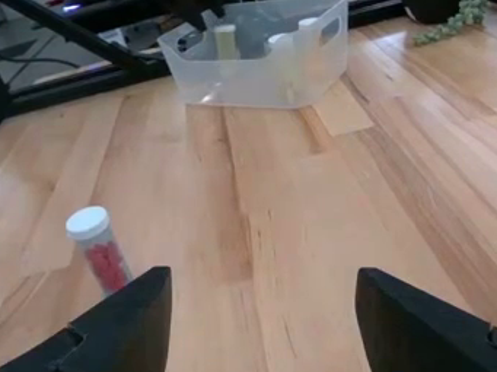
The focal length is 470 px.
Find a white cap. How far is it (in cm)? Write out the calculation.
Pixel: (88, 223)
Edges: (68, 231), (107, 215)
Size in the image = √((107 - 68)² + (231 - 215)²) = 42 px
Physical size ≈ 2.5 cm
Depth = focal length · physical size / size in the image = 470 · 2.5 / 42 = 28.0 cm
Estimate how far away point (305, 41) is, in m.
0.466
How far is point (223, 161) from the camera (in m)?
0.441
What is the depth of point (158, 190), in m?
0.426
